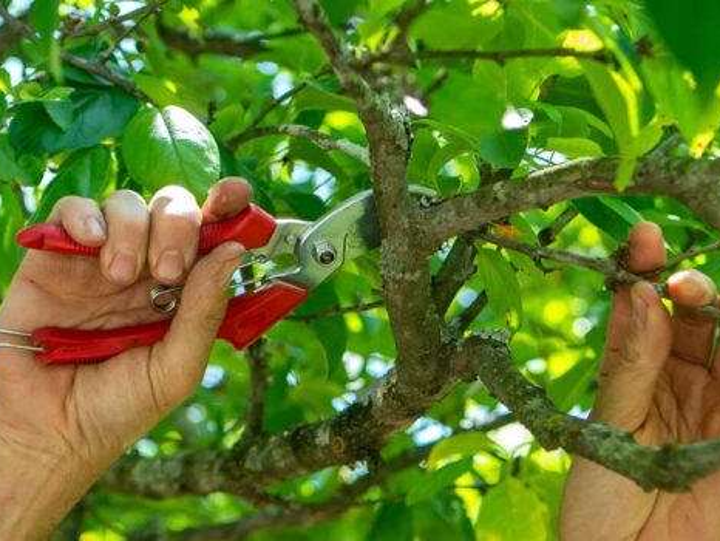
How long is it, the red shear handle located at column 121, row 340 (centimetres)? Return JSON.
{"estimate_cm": 12.7}
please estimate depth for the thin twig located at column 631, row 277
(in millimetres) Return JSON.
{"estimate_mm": 909}
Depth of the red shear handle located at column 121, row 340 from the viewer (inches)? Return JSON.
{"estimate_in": 39.8}
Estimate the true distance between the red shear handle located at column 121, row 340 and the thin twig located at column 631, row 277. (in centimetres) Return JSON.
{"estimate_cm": 25.3}
